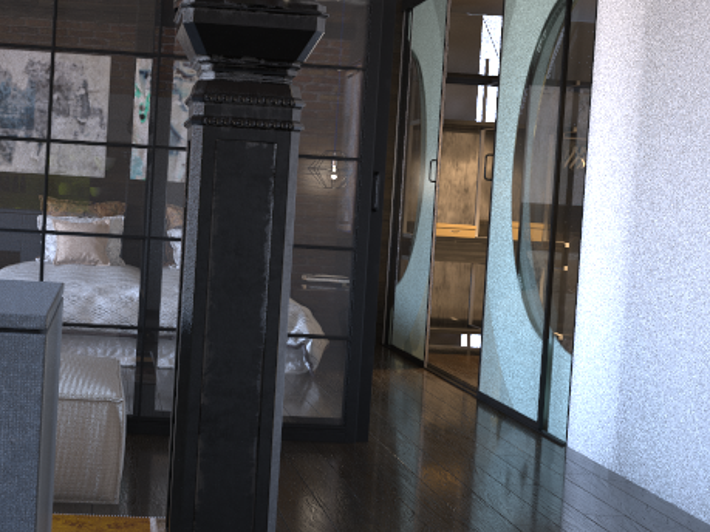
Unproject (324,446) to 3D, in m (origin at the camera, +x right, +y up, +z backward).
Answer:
(-0.13, -0.74, -5.67)

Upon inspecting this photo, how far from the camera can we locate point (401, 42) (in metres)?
10.0

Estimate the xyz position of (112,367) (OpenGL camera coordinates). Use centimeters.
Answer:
(-89, -37, -496)

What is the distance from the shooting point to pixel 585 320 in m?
5.99

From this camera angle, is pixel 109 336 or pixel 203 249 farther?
pixel 109 336

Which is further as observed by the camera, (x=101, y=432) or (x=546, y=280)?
(x=546, y=280)

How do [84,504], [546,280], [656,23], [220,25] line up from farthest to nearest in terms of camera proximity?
[546,280]
[656,23]
[84,504]
[220,25]

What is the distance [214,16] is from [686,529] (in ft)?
10.6

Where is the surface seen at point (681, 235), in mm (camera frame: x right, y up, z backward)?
(1169, 109, -5065)

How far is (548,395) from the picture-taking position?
6.48 meters

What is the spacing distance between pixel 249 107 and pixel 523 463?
392 centimetres

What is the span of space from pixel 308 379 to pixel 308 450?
0.35m

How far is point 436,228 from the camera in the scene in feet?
31.7

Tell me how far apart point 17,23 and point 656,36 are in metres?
2.52

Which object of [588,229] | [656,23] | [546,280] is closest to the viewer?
[656,23]

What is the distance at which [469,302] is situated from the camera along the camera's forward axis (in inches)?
402

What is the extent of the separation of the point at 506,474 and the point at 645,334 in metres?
0.75

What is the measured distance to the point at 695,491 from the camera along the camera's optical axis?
4.84 m

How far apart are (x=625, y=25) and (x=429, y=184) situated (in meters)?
3.28

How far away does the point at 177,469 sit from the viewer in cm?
194

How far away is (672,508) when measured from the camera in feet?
16.2

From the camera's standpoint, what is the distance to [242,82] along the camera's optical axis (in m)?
1.92

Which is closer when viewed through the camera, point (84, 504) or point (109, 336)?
point (84, 504)
